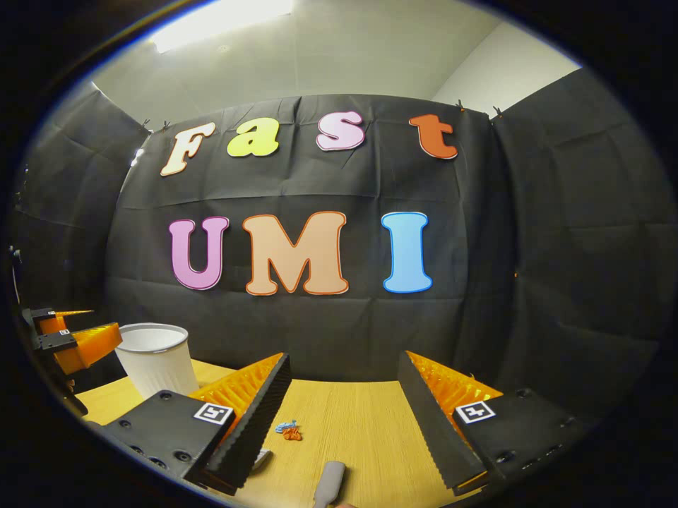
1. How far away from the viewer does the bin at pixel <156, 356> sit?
28.2 cm
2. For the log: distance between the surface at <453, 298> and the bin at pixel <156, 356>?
80.7 cm
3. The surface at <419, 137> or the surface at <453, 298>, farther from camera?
The surface at <419, 137>
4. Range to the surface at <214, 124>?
84.3 cm
